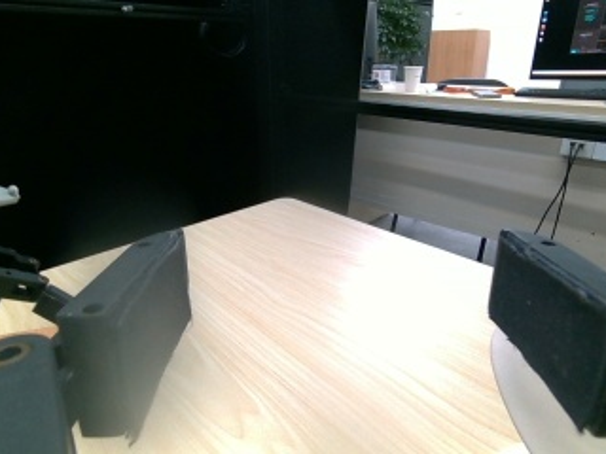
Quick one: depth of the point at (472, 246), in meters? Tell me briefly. Roughly 1.95 m.
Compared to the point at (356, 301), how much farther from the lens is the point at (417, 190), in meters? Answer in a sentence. I'd say 1.22 m.
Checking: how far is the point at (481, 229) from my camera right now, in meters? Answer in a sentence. Its depth is about 1.51 m.
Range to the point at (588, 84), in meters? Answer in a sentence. It's roughly 1.51 m from the lens.
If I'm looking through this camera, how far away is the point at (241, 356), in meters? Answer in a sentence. I'd say 0.36 m.
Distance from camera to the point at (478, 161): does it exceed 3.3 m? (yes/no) No.
